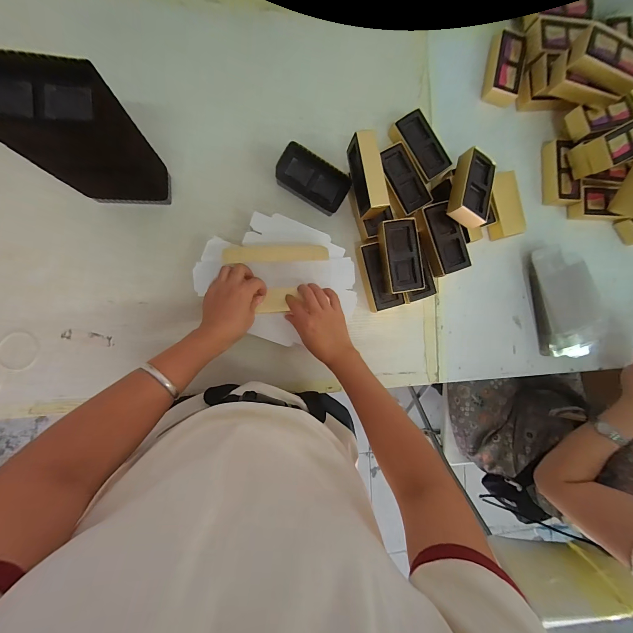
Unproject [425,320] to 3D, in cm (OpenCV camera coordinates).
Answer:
(20.2, 0.7, 54.2)

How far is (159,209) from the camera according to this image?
474 millimetres

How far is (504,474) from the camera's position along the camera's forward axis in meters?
0.73

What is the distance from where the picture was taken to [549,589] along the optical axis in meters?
0.61

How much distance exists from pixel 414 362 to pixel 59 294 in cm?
58.8

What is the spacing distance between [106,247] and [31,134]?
0.19 metres

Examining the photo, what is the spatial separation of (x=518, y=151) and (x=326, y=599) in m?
0.74

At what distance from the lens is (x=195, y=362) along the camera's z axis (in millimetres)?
351

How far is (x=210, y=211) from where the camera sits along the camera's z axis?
484 mm

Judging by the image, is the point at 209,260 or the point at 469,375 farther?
the point at 469,375

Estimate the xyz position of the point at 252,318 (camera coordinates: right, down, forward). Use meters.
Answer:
(-0.093, 0.003, 0.421)

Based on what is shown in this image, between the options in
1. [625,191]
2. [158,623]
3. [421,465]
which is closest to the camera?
[158,623]

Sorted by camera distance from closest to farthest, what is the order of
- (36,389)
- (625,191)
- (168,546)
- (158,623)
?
(158,623) < (168,546) < (36,389) < (625,191)

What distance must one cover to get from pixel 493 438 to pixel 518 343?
0.32 m

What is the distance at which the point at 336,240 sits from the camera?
517 millimetres

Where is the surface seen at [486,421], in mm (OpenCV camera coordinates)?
(444, 274, 765)

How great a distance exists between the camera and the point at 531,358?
1.882 ft

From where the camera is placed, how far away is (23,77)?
266mm

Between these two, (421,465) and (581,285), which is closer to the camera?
(421,465)

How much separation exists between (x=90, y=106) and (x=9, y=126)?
0.281ft

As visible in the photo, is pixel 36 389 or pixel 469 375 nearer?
pixel 36 389

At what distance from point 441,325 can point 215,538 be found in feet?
1.59

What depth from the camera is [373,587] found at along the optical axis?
0.17 metres
